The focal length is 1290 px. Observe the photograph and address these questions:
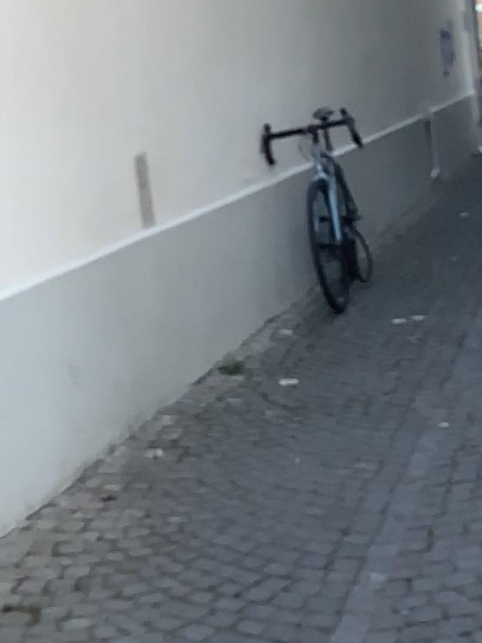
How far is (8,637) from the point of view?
9.85 feet

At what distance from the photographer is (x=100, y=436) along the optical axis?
445cm

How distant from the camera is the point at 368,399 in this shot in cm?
484

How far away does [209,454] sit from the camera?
4.33 meters

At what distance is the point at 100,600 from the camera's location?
3.18 metres

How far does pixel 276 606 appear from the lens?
10.1 feet
